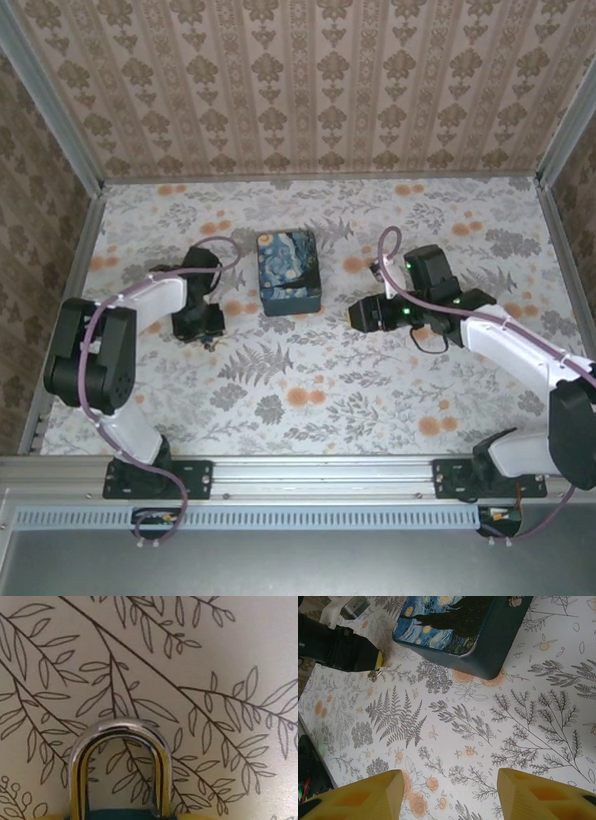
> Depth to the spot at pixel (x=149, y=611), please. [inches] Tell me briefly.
That's 3.0 inches.
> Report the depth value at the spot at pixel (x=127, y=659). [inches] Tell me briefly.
The spot at pixel (x=127, y=659) sits about 3.2 inches away.
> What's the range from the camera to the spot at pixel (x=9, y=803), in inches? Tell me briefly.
Approximately 3.6 inches.
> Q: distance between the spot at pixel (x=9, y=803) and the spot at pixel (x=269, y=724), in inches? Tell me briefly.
2.4 inches or so.
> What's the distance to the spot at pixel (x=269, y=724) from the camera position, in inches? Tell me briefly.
Roughly 3.5 inches.
